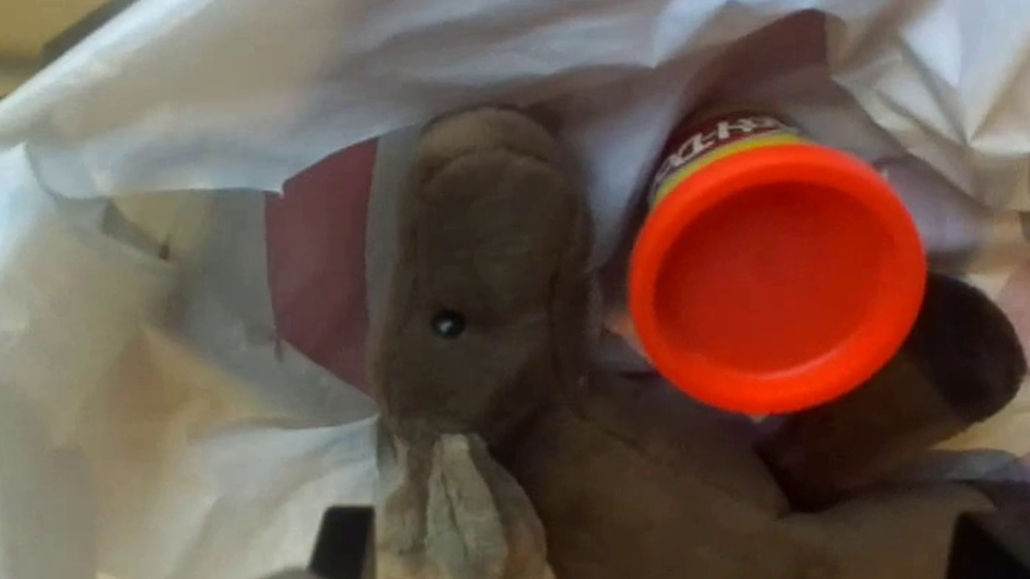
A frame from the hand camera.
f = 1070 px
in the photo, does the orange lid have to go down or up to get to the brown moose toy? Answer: down
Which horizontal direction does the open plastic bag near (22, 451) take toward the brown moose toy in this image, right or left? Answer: right
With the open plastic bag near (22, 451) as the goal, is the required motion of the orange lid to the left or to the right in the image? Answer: left
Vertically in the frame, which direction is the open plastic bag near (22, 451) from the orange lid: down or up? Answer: down
